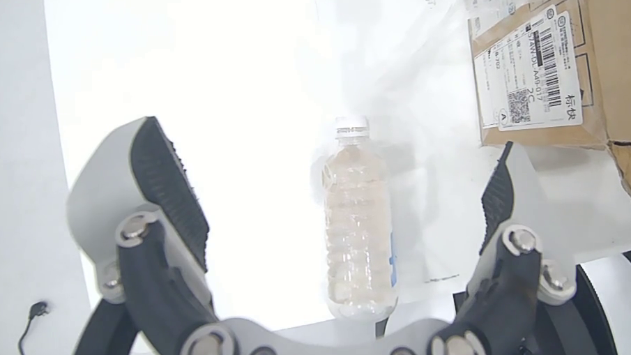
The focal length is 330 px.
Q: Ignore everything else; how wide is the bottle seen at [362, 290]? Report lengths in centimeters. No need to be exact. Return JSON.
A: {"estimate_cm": 6}
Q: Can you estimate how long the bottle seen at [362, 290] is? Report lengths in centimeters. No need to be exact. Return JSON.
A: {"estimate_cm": 17}
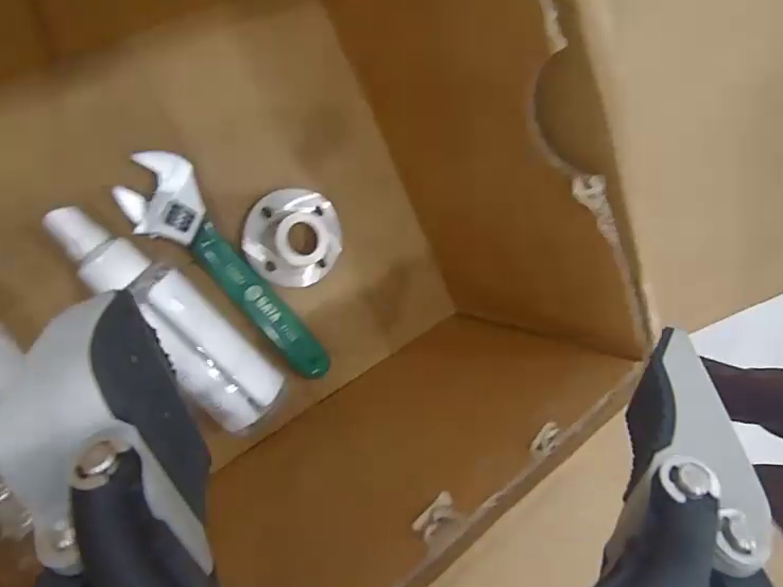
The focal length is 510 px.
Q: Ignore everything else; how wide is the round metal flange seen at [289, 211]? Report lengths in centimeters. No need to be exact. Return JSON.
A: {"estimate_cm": 5}
